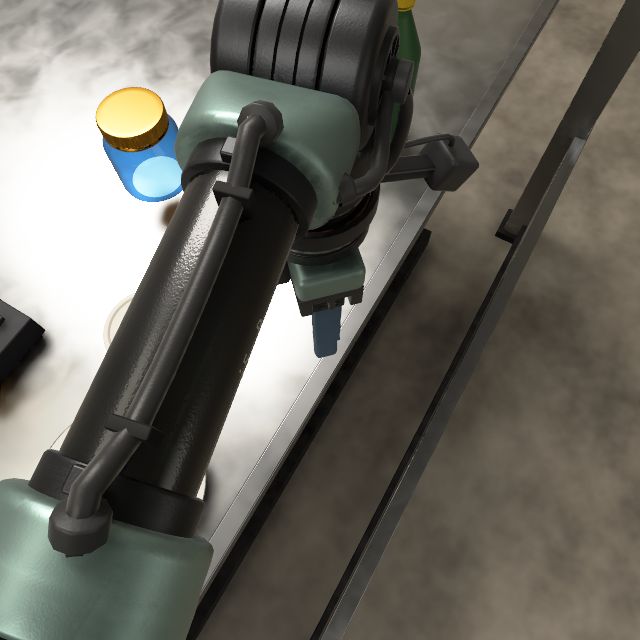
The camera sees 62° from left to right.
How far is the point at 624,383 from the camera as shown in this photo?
1.51m

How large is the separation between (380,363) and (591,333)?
629 mm

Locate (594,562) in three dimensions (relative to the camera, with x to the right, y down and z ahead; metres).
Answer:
(0.679, 0.600, 1.324)

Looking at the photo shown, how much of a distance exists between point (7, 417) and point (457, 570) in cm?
113.0

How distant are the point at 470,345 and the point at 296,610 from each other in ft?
2.54

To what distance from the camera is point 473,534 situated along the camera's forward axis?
1354 mm

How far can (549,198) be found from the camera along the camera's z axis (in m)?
1.21

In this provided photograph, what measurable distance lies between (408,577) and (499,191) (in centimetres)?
122.0

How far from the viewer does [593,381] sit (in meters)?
1.51

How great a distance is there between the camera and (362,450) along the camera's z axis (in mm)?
1443

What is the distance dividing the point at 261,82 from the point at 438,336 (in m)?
1.45

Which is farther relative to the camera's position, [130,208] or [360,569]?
[360,569]

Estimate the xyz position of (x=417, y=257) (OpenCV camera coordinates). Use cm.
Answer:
(29.5, -18.9, 161.9)

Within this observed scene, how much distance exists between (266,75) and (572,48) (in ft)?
7.59

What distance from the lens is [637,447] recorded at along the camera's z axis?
1437 millimetres

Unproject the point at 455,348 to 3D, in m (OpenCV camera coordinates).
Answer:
(0.394, 0.083, 1.558)

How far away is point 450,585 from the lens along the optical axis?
51.48 inches

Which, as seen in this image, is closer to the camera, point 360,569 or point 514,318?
point 360,569

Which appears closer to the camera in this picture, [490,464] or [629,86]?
[490,464]

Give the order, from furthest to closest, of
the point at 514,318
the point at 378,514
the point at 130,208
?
the point at 514,318 → the point at 378,514 → the point at 130,208

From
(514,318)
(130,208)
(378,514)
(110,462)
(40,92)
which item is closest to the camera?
(110,462)

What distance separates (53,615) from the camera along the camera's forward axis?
0.11 m

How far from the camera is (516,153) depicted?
184.7cm
